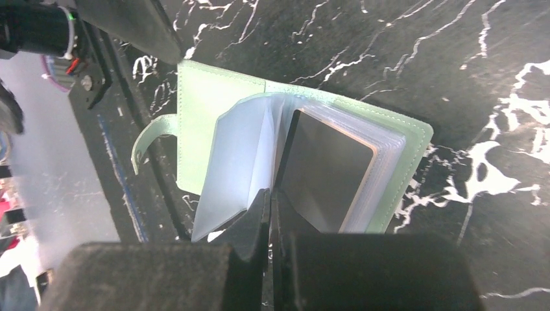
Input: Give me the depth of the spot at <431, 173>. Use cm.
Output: about 16.0 centimetres
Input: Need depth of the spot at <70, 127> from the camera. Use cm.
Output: about 42.5 centimetres
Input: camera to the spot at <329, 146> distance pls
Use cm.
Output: about 15.6 centimetres
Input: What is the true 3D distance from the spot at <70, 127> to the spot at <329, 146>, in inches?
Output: about 17.2 inches
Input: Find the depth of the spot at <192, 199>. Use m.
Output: about 0.282 metres
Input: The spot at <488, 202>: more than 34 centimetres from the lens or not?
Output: no
